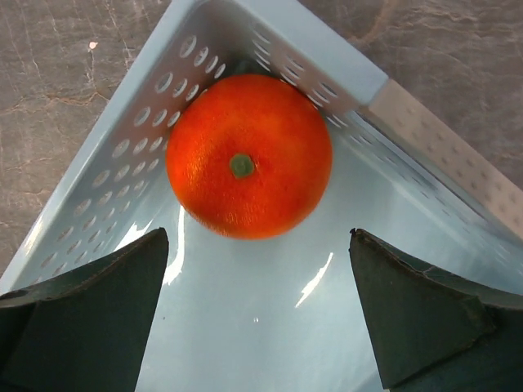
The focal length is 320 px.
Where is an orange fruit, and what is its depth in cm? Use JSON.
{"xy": [249, 153], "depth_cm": 12.7}
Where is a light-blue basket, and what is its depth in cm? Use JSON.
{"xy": [257, 316], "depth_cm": 20.8}
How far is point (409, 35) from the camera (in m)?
0.166
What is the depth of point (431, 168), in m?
0.107
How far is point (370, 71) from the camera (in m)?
0.094
